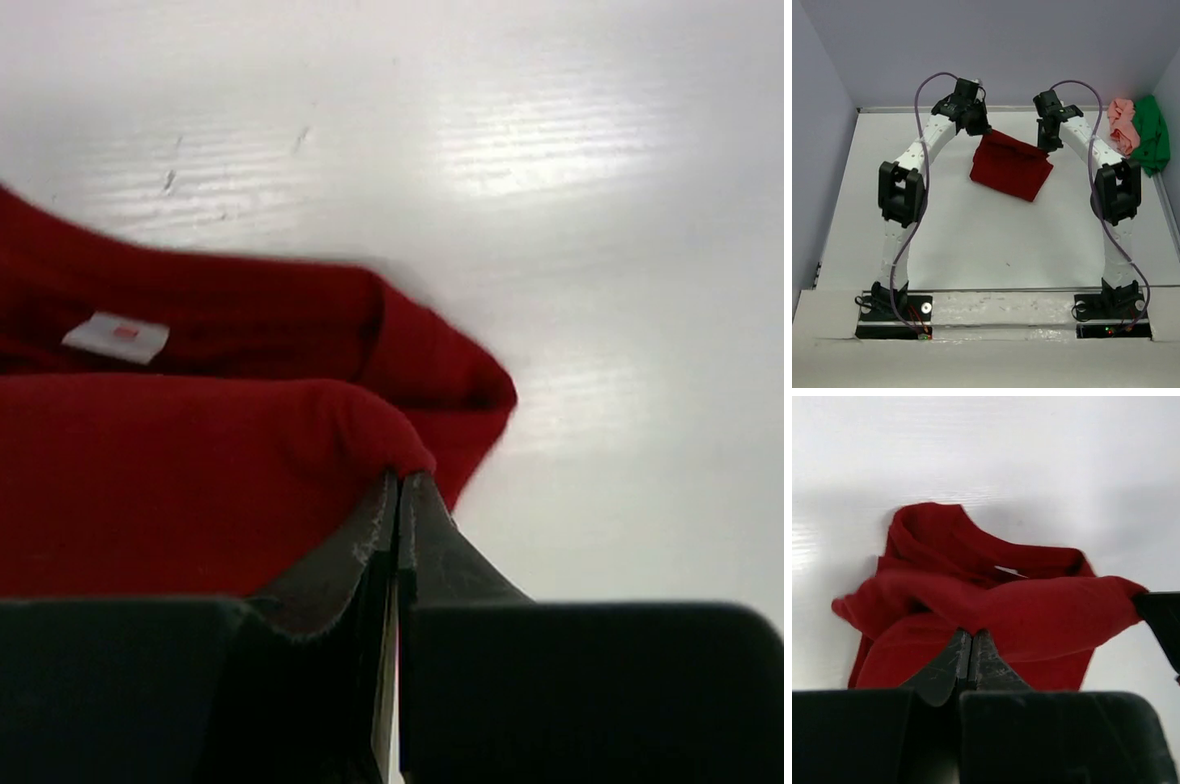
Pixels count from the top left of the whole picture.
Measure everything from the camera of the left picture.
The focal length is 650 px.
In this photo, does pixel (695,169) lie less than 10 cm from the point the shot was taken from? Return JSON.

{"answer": false}

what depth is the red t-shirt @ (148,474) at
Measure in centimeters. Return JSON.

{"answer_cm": 19.9}

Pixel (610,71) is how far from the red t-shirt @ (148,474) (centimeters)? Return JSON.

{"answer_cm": 18.9}

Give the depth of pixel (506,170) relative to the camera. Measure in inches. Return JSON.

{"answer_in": 8.1}

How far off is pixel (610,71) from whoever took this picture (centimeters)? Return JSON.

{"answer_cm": 19.7}

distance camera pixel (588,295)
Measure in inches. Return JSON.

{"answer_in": 8.7}

